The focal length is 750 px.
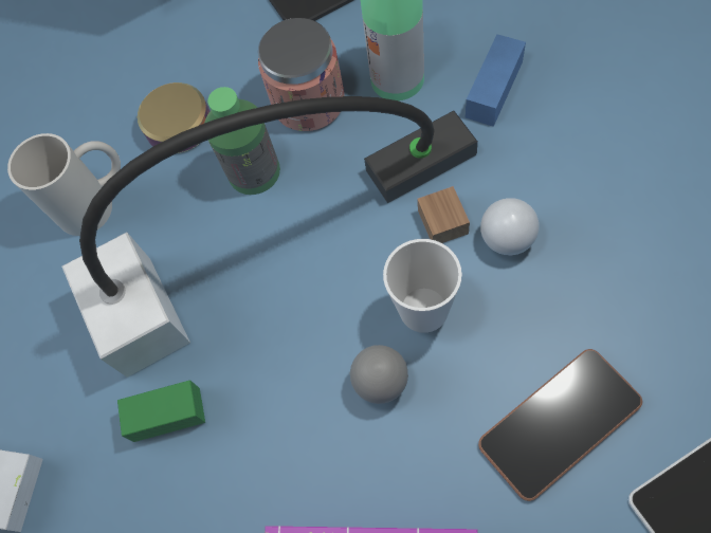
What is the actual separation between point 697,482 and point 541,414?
151 millimetres

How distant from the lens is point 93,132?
0.936 meters

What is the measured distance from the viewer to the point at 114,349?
73.8 cm

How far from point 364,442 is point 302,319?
0.149 m

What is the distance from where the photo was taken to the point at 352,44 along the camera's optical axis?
0.950 metres

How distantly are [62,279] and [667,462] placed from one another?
672 millimetres

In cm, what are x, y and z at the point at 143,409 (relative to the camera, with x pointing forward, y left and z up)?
(75.1, 21.4, -14.4)

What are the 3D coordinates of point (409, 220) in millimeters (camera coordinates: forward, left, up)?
(844, -61, 52)

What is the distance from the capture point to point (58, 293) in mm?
852

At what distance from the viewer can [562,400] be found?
74.0 centimetres

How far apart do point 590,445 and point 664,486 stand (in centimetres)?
7.3

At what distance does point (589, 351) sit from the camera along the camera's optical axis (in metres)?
0.756

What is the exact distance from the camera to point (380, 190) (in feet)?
2.805

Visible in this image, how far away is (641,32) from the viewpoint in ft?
2.996

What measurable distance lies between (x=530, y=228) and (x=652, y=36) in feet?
1.082

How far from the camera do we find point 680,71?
0.886 m

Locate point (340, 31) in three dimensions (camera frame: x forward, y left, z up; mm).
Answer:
(961, 20, 302)

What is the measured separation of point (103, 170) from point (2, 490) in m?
0.384
